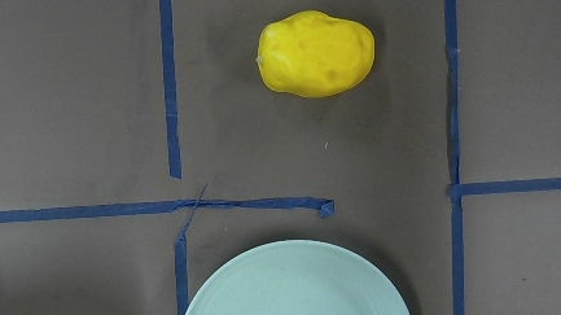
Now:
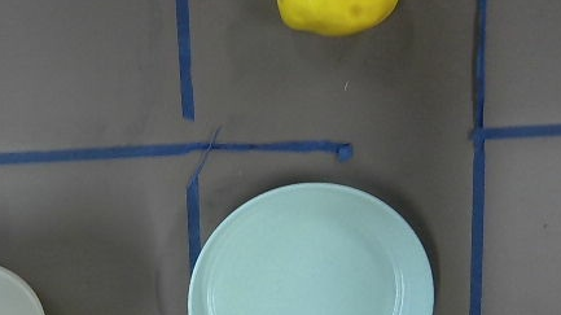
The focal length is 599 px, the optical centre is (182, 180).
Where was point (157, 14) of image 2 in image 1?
[144, 79]
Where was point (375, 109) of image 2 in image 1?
[355, 167]
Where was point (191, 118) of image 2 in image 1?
[178, 176]
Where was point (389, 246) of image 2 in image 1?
[373, 301]
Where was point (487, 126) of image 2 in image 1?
[463, 182]
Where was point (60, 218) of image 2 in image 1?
[51, 275]
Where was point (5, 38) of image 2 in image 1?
[0, 102]
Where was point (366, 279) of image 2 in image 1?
out of view
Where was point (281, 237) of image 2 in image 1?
[267, 293]
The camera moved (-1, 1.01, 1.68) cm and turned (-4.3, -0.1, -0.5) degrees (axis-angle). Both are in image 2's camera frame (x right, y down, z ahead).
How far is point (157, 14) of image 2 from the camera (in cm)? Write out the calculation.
Match in image 1: (144, 79)
Lens distortion: small
Without the rotation = (144, 79) rotated by (4.3, 0.1, 0.5) degrees = (146, 32)
Disparity in y = 32 − 14 = 18 px
Pixels from centre = 32 − 180 = -148 px
Depth = (focal length × move down − pixels from centre × move ahead) ÷ disparity = (599 × 1.01 − (-148) × 1.68) ÷ 18 = (604.99 − (-248.64)) ÷ 18 = 853.63 ÷ 18 = 47.4 cm
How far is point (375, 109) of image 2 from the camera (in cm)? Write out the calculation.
Match in image 1: (355, 167)
Lens distortion: small
Without the rotation = (355, 167) rotated by (4.3, 0.1, 0.5) degrees = (357, 123)
Disparity in x = 357 − 375 = -18 px
Pixels from centre = 357 − 182 = 175 px
Depth = (focal length × move right − pixels from centre × move ahead) ÷ disparity = (599 × (-1) − 175 × 1.68) ÷ (-18) = (-599 − 294) ÷ (-18) = -893 ÷ (-18) = 49.6 cm
